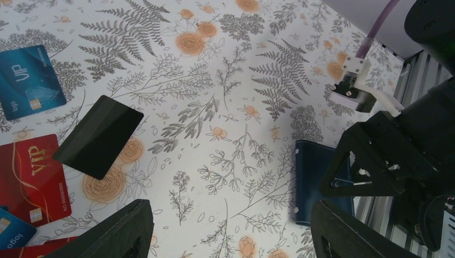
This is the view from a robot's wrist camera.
**Looking at this picture, how long is the black card at [99, 137]?
Options: 13.9 cm | 8.4 cm**
8.4 cm

**Tell me how wide the black card at [99, 137] is.
Options: 1.8 cm | 2.6 cm | 5.4 cm | 3.7 cm**
5.4 cm

**Measure the red VIP card at [32, 174] to the black card at [99, 137], straight line.
Options: 6.6 cm | 13.7 cm**
6.6 cm

**Depth-wise, which is further back, the red VIP card at [32, 174] or the blue VIP card at [29, 80]?
Options: the red VIP card | the blue VIP card**
the blue VIP card

**The black card at [99, 137] — depth?
Options: 126.8 cm | 42.7 cm | 24.8 cm | 73.6 cm**
24.8 cm

